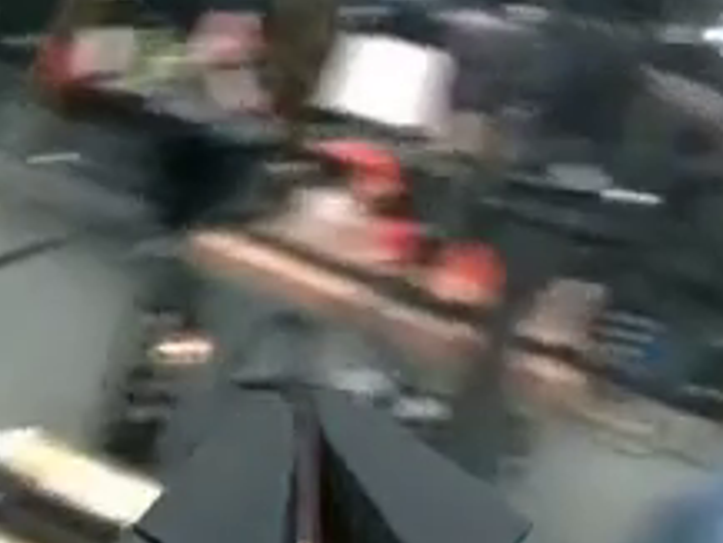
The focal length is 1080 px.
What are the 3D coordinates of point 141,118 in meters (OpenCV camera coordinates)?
(-0.839, -0.581, 4.016)

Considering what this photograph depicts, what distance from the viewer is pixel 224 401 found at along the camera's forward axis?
2.787 m

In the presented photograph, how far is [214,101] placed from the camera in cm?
395.3

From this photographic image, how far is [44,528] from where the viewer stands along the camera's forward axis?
0.871 metres

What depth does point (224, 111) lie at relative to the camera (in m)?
3.941

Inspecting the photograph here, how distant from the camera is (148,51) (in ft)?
13.355

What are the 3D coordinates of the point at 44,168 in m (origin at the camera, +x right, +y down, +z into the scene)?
(-1.367, -0.445, 4.511)

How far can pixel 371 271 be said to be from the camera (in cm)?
233.5

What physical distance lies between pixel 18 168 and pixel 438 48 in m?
2.360

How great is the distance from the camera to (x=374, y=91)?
2.914m

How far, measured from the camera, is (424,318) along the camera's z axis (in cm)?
214.5

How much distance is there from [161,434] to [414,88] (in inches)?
45.06

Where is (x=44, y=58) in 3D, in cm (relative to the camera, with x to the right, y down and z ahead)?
(-125.3, -84.4, 412.4)

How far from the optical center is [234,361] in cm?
281.2

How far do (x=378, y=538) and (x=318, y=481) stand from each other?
0.013 meters
